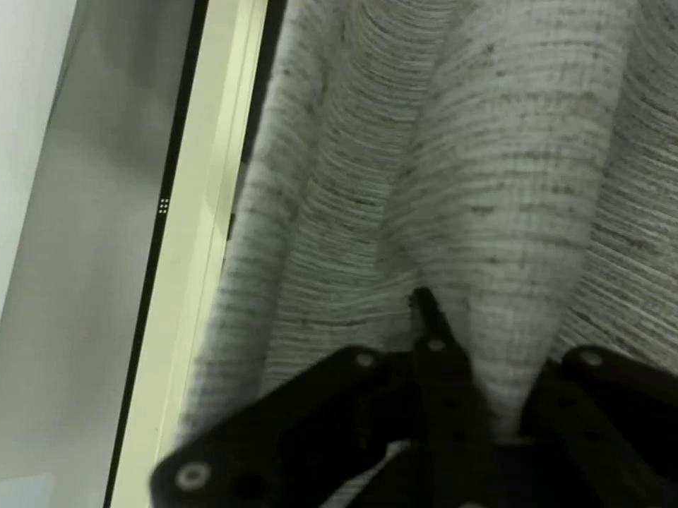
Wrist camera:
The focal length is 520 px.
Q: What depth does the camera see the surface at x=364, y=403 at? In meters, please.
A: 0.116 m.
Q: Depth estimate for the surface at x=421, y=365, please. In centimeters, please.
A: 11.6 cm.
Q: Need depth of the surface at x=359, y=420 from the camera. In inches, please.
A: 4.7 in.
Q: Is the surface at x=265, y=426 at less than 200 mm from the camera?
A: Yes.
